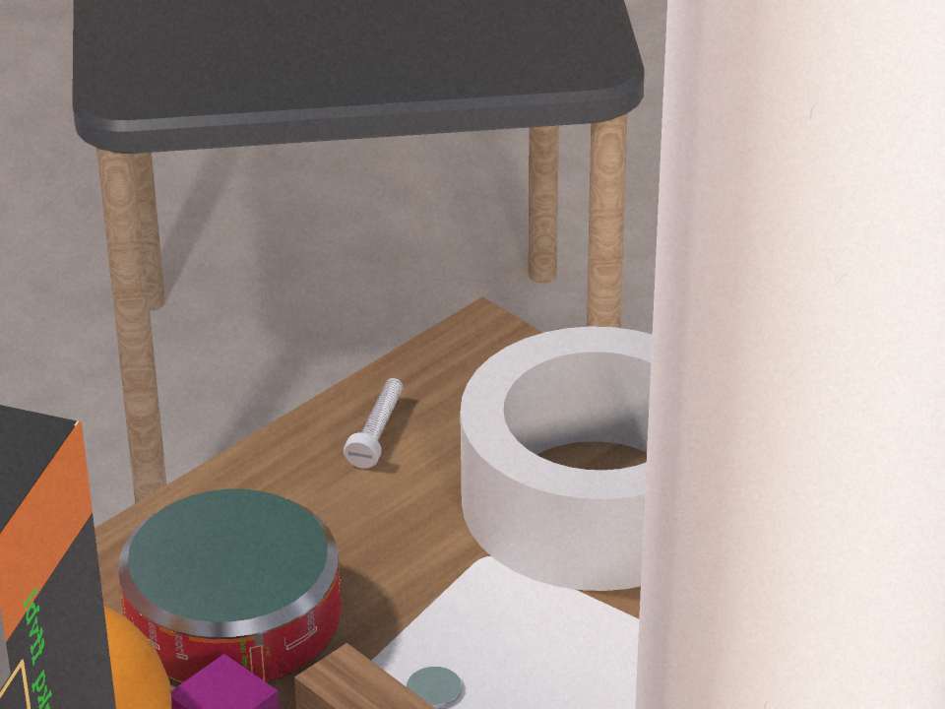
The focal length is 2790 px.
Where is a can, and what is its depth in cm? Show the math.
Location: (232, 583)
Edges: (120, 586), (340, 586)
Apparent span = 340 - 120 = 220 px
Real span: about 8.4 cm
Distance from the camera = focal length * real span / apparent span = 2790 * 8.4 / 220 = 106.5 cm
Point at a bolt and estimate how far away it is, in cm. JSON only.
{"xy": [366, 441], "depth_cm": 116.1}
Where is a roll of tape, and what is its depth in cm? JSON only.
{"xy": [543, 496], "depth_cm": 108.6}
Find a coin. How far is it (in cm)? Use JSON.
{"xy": [436, 685], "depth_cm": 106.5}
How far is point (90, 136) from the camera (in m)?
2.108
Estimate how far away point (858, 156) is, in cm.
52.9
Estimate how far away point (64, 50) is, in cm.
305.2
